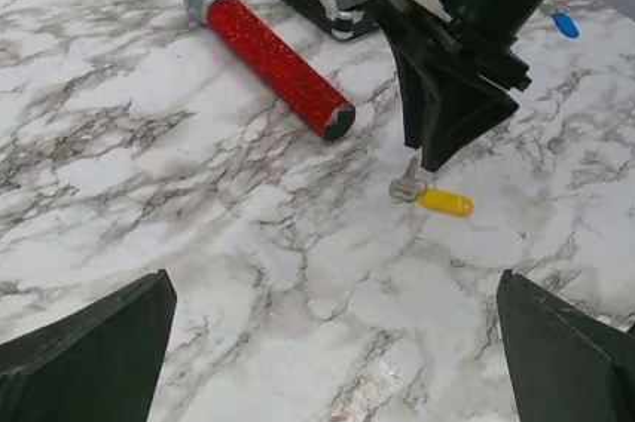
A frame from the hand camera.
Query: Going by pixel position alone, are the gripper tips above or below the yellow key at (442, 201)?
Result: The gripper tips appear below the yellow key at (442, 201) in the picture.
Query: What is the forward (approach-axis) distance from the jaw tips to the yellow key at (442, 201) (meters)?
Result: Roughly 0.241 meters ahead of the tips.
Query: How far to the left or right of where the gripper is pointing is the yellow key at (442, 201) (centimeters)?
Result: My estimate is 7.6 centimeters to the right.
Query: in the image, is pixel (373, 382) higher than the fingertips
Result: No.
